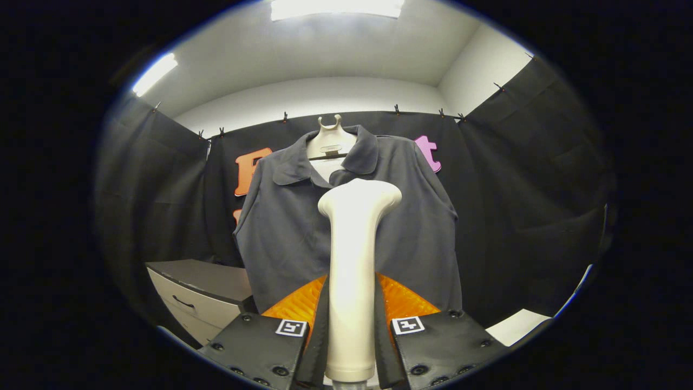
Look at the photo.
Of the white garment steamer at pixel (355, 271) and the dark collared shirt at pixel (303, 227), the more distant from the viewpoint is the dark collared shirt.
The surface at (228, 186) has a depth from the camera of 39.7 inches.
Relative to the camera, the surface at (357, 268) sits at a depth of 4.4 inches.
The camera depth at the surface at (330, 82) is 70.8 inches.
From the look of it, the surface at (321, 132) is 17.1 inches from the camera.
As for the surface at (249, 92) and the surface at (398, 169), the farther away is the surface at (249, 92).
Relative to the camera, the surface at (368, 95) sits at a depth of 70.5 inches.
The estimated distance from the dark collared shirt at pixel (303, 227) to the white garment steamer at pixel (355, 271) is 9.5 inches.
